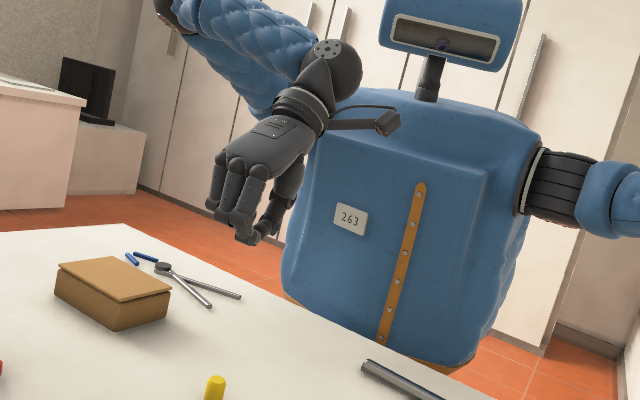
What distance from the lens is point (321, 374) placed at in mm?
681

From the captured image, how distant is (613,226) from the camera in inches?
27.21

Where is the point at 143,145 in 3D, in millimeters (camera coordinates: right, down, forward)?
(-1538, -475, 4496)

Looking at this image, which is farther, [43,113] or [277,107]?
[43,113]

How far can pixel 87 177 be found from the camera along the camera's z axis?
13.488 ft

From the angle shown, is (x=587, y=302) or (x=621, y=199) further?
(x=587, y=302)

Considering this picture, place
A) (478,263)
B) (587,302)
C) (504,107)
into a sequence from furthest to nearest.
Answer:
(587,302)
(504,107)
(478,263)

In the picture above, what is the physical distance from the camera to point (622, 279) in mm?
3385

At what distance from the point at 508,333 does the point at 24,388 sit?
3.13 meters

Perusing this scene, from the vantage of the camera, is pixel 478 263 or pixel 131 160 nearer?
pixel 478 263

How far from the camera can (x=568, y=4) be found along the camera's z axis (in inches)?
117.87

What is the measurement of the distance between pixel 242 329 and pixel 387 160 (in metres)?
0.35

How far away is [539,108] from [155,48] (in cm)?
328.5

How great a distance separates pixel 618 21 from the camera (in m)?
2.87

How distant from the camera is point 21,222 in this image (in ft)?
10.40

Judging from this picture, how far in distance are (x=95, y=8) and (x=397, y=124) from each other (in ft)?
15.75

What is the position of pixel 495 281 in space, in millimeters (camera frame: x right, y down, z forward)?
(278, 129, 818)

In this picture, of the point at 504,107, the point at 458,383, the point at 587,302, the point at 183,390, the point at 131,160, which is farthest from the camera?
the point at 131,160

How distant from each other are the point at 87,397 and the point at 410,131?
0.58 m

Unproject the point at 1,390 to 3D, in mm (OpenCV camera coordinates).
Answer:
(-306, 183, 496)

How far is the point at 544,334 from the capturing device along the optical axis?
3.21 m

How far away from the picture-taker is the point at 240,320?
2.562ft

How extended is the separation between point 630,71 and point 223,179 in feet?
9.99
